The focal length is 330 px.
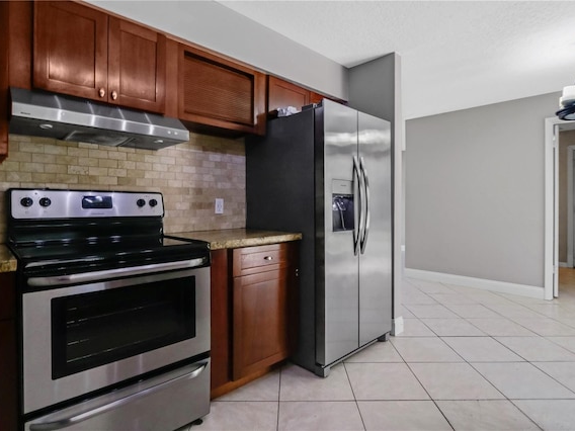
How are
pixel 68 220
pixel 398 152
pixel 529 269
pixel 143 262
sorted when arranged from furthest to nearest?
pixel 529 269, pixel 398 152, pixel 68 220, pixel 143 262

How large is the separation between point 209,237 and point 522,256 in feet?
13.2

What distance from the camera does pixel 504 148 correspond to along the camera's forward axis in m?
4.29

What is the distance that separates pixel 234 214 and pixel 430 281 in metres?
3.54

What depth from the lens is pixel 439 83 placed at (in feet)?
12.1

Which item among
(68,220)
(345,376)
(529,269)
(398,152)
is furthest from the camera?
(529,269)

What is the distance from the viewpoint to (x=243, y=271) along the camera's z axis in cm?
202

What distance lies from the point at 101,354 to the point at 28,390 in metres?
0.26

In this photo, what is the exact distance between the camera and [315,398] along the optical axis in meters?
1.99

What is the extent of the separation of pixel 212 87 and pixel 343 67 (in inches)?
59.3

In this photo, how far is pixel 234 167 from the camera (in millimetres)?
2718

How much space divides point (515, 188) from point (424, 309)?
6.68ft

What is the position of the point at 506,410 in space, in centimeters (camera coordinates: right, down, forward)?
(123, 109, 185)

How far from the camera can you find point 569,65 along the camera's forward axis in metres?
3.22

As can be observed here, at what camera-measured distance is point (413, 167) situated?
5.18 meters

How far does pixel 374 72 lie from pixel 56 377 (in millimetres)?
3098

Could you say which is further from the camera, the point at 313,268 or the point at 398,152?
the point at 398,152

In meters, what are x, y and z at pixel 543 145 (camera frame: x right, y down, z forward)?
(3.10, -0.85, 3.99)

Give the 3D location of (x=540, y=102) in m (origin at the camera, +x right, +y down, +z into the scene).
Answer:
(3.09, -1.38, 4.02)

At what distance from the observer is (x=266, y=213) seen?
8.48 ft

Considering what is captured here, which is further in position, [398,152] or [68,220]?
[398,152]

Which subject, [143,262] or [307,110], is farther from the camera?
[307,110]

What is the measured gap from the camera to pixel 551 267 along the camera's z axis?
3.95 meters
